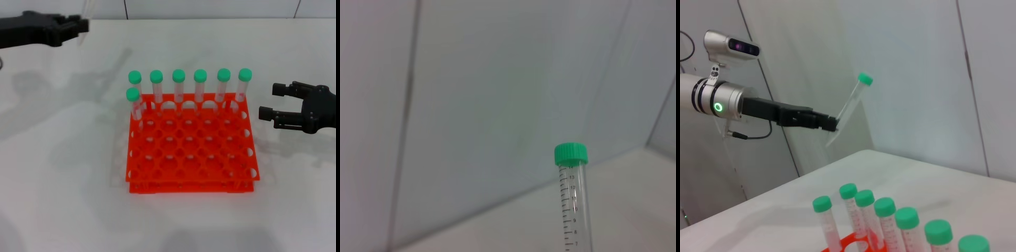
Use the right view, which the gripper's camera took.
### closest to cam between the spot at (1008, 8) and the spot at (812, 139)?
spot at (1008, 8)

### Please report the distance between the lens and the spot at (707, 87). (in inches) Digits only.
19

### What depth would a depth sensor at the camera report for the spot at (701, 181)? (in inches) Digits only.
66

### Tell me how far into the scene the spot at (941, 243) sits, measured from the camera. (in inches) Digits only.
10

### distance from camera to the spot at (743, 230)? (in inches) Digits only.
25

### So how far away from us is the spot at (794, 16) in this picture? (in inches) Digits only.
49

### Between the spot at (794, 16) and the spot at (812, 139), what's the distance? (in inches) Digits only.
22

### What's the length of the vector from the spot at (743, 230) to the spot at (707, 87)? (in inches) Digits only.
12

